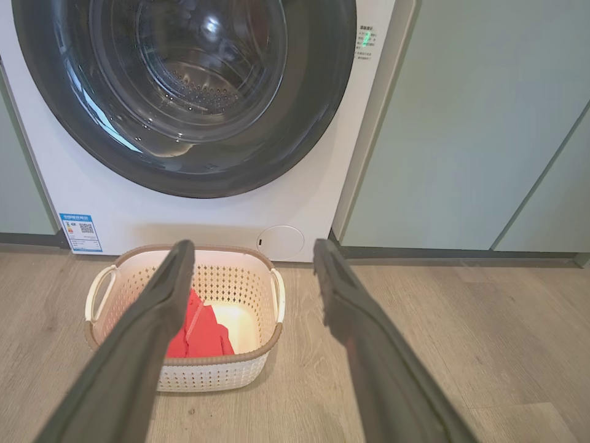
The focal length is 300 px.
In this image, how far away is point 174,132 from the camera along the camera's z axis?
0.521 m

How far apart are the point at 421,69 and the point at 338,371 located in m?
0.551

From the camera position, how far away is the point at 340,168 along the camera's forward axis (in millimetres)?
604

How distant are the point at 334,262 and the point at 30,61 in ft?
1.805

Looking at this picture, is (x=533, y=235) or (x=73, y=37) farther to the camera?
(x=533, y=235)

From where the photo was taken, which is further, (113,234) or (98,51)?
(113,234)

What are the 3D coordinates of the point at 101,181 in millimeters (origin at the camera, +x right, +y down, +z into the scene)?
(-377, -78, 553)

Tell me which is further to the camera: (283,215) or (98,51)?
(283,215)

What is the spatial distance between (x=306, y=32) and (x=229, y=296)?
504 millimetres

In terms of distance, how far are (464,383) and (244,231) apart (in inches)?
20.73

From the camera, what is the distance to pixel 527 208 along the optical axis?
2.491ft

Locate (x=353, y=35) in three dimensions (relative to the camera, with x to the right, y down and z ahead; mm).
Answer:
(81, -261, 425)

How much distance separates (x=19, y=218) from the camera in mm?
584

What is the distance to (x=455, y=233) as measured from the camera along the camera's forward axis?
2.558 feet

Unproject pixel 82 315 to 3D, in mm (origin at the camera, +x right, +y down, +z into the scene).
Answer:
(-435, 195, 580)

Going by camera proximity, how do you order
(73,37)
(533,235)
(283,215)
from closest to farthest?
1. (73,37)
2. (283,215)
3. (533,235)

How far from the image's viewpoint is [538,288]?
2.859ft

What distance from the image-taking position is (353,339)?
0.077 m

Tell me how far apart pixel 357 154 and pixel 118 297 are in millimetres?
519

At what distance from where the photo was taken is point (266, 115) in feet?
1.644

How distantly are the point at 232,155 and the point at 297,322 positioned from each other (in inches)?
14.71

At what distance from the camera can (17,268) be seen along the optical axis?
64.3cm

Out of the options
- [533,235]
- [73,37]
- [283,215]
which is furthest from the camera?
[533,235]
